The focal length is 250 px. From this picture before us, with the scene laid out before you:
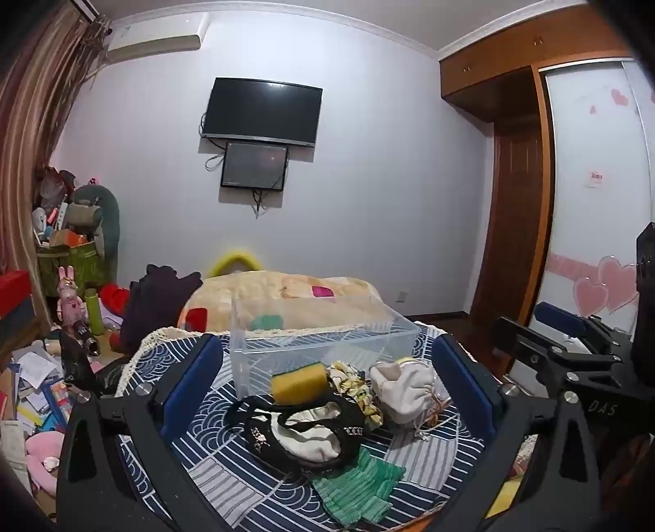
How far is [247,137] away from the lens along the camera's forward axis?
135.1 cm

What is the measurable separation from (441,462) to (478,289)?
7.867 feet

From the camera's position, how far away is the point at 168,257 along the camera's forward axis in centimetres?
143.9

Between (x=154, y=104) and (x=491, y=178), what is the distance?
2.910 m

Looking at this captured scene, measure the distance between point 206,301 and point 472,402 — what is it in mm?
772

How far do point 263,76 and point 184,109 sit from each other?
1.875ft

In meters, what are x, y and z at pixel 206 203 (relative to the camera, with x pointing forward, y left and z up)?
(1.443, 0.773, 0.388)

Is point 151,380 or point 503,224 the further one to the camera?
point 503,224

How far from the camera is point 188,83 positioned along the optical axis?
1.177m

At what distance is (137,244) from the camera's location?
1346mm

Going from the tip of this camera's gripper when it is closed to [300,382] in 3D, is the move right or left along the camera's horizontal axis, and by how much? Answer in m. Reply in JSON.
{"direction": "left", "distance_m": 0.030}

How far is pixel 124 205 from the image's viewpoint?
4.107 ft

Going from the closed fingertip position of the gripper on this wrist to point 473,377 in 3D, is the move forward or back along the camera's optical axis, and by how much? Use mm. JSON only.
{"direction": "back", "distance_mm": 53}

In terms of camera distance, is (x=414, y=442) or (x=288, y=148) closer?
(x=414, y=442)

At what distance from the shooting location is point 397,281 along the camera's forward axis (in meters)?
1.988

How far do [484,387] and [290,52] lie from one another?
2.024m

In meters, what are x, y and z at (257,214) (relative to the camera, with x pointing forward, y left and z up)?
(1.558, 0.454, 0.324)

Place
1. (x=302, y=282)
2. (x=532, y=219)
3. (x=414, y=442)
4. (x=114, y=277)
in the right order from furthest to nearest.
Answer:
(x=532, y=219) → (x=114, y=277) → (x=302, y=282) → (x=414, y=442)

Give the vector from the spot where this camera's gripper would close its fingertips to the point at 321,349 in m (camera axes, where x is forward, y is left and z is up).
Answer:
(0.152, 0.008, -0.064)

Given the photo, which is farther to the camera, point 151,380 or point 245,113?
point 245,113

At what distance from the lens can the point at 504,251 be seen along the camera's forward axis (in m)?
1.856

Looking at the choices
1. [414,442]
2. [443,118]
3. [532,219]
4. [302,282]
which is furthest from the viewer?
[443,118]

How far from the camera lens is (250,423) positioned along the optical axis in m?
0.204

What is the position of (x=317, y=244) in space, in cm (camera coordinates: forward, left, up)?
(172.3, 7.3, 13.7)

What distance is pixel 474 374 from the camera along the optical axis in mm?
79

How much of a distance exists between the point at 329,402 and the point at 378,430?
0.082 meters

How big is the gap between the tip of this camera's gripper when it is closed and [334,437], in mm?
116
